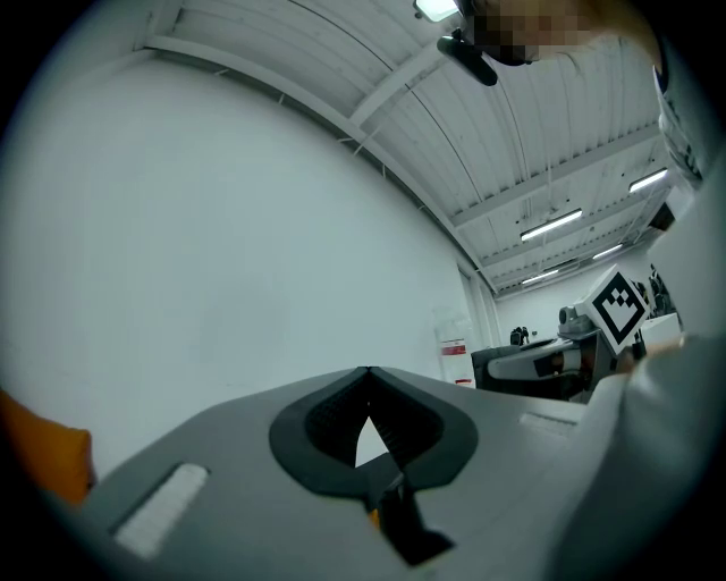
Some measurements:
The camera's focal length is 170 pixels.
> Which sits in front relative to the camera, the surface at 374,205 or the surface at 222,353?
The surface at 222,353.
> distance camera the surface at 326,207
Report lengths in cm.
~76.6 centimeters.
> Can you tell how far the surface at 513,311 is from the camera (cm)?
~486.3 centimeters.
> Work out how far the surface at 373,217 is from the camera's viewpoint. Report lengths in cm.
~104.2 centimeters.
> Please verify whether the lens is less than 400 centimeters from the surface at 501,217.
Yes.
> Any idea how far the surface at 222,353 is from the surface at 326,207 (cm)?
~72.0 centimeters.
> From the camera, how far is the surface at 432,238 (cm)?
~178.5 centimeters.
